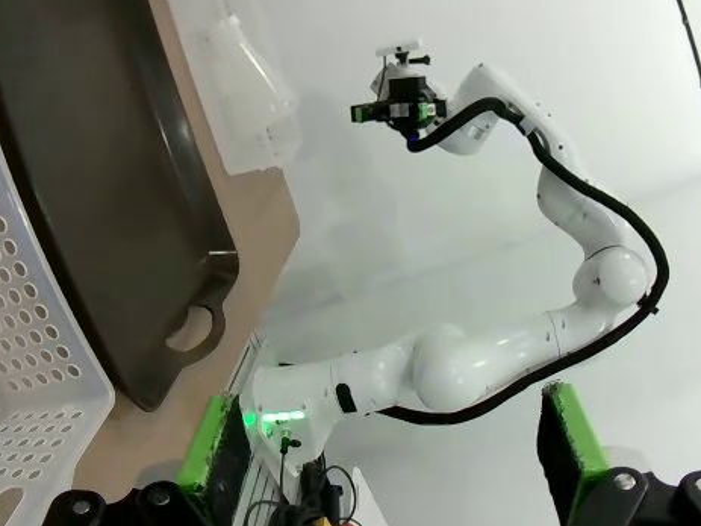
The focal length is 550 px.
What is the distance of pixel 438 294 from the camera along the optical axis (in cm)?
146.4

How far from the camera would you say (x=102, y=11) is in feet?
1.55

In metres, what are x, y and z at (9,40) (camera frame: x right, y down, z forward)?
(-0.262, -0.166, 0.340)

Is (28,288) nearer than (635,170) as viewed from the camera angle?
Yes

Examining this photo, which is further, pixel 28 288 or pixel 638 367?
pixel 638 367

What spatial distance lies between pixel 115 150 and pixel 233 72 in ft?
0.85

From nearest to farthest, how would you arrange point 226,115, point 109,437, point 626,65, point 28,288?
point 28,288 < point 109,437 < point 226,115 < point 626,65

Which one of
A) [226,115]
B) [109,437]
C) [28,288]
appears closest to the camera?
[28,288]

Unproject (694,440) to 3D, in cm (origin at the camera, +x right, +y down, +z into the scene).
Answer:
(120.8, 64.2, 161.3)

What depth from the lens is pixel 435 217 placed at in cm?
138.0

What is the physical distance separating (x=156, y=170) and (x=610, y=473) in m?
0.54

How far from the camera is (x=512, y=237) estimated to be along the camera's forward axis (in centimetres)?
138.0

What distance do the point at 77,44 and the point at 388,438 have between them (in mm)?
1346

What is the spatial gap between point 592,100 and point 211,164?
99.2 centimetres

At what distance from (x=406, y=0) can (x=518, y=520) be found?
1600mm

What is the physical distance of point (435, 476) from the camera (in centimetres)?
156.9

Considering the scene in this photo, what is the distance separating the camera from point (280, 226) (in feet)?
3.10

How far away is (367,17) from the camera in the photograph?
4.045 ft

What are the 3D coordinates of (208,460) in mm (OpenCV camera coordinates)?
(-30, 41, 107)

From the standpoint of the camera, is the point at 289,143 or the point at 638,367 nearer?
the point at 289,143

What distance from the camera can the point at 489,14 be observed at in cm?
119.9

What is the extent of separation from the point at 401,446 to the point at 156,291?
118.6 centimetres

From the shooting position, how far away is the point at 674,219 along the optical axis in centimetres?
131.7
